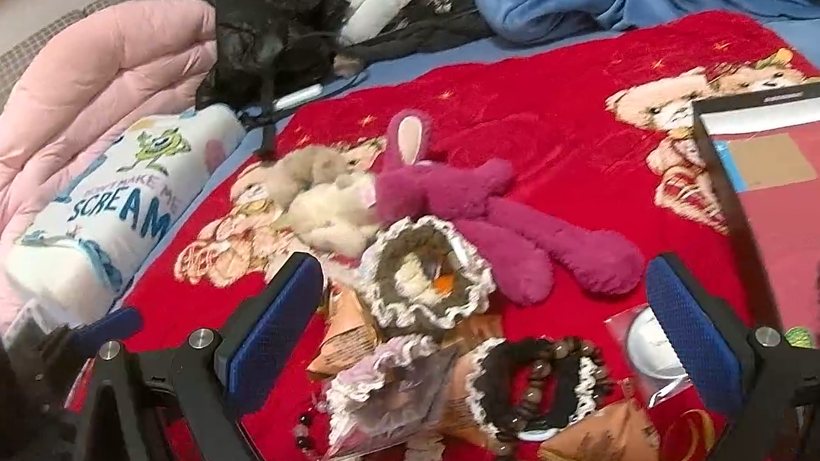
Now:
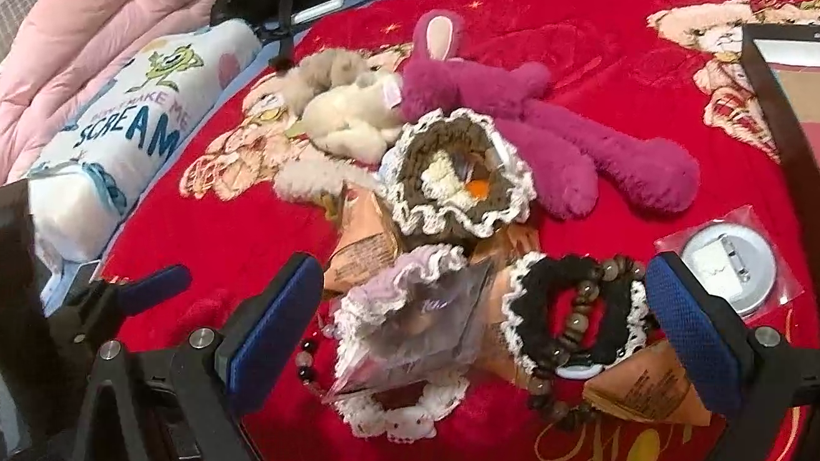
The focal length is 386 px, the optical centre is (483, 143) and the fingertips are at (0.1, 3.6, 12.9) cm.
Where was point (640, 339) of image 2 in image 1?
[589, 405]
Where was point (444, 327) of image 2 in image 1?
[418, 403]
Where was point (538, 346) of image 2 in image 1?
[499, 415]
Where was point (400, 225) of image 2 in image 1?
[378, 318]
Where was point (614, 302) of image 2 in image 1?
[564, 376]
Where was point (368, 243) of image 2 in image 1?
[352, 334]
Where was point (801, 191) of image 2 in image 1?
[745, 259]
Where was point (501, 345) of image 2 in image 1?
[467, 416]
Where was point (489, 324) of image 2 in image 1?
[455, 400]
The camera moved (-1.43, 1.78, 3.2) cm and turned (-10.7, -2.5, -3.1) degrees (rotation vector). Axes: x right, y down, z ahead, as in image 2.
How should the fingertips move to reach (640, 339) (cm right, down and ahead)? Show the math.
In image 1: (589, 405)
Lens distortion: too large to triangulate
Estimated depth ≈ 14.0 cm
Right of the camera ≈ 6.7 cm
Down from the camera ≈ 8.4 cm
Offset = (right, down, depth) − fingertips = (6.7, 8.4, 14.0) − (0.1, 3.6, 12.9) = (6.6, 4.8, 1.1) cm
Between the fingers? no
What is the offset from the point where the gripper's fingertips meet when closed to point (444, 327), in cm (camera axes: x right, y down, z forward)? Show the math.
In image 1: (418, 403)
Lens distortion: too large to triangulate
Estimated depth ≈ 14.7 cm
Right of the camera ≈ -1.6 cm
Down from the camera ≈ 7.7 cm
Offset = (right, down, depth) − fingertips = (-1.6, 7.7, 14.7) − (0.1, 3.6, 12.9) = (-1.7, 4.1, 1.8) cm
Between the fingers? no
